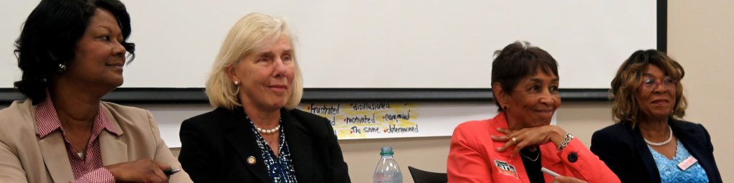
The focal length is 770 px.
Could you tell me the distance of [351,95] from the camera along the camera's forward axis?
344 centimetres

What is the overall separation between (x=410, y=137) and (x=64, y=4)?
1940 millimetres

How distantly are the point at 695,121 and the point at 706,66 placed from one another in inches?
12.9

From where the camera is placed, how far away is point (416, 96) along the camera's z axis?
3.58m

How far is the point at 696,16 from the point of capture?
4434 mm

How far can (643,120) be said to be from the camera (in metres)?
3.44

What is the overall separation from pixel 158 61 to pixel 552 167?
62.0 inches

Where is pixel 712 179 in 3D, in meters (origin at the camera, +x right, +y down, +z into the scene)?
(1.49, 0.38, 3.33)

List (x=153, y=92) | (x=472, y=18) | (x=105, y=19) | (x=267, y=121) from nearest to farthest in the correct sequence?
(x=105, y=19)
(x=267, y=121)
(x=153, y=92)
(x=472, y=18)

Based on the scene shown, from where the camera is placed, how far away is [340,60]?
11.3 ft

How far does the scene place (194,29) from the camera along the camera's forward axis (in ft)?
10.3

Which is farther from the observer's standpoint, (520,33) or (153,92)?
(520,33)

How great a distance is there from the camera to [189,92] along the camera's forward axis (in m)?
3.12

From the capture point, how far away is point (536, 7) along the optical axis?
3998mm

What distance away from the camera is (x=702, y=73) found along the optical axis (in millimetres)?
4453

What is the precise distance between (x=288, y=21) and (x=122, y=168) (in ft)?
3.01

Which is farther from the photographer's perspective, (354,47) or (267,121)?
(354,47)

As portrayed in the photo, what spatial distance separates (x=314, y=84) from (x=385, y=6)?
20.9 inches

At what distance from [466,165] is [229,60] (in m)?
0.88

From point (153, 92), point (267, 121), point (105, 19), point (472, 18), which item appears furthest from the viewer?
point (472, 18)

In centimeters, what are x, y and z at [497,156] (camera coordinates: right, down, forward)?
(45, 23, 267)

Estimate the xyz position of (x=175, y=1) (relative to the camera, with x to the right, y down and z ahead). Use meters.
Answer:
(-0.77, -0.36, 3.10)

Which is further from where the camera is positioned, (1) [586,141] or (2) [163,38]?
(1) [586,141]
